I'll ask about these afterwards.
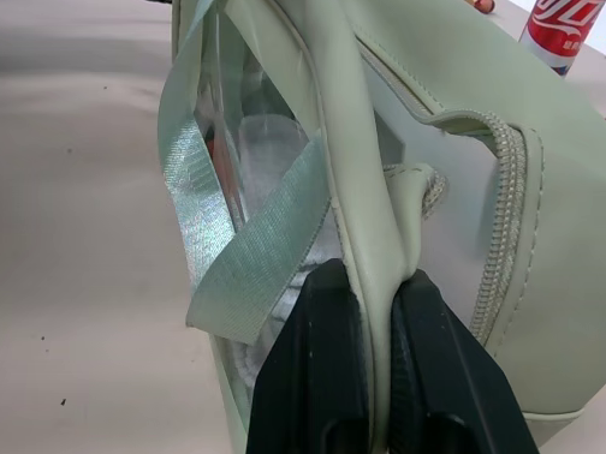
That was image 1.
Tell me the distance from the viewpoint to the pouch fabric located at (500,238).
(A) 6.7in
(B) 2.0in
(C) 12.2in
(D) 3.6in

D

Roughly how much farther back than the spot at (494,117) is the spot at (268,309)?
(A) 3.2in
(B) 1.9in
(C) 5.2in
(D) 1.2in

D

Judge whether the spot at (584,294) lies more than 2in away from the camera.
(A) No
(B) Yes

B

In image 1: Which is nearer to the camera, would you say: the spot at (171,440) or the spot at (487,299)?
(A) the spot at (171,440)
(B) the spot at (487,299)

B

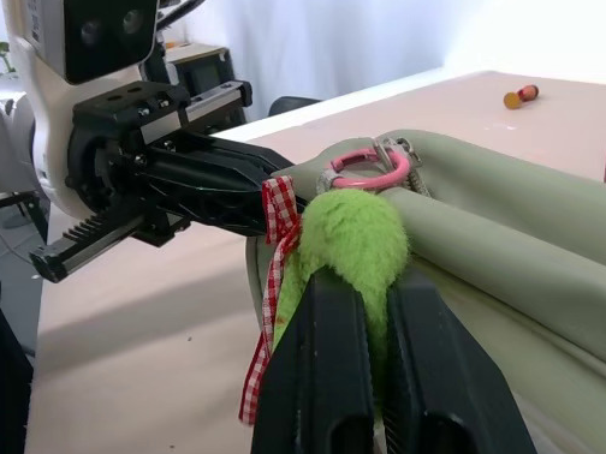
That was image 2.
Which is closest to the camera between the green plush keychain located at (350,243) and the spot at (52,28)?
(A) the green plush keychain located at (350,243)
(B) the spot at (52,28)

A

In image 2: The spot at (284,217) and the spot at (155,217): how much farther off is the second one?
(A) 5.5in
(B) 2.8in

B

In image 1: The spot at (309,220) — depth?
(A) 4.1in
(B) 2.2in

A

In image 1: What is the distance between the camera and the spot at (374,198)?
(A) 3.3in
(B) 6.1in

A

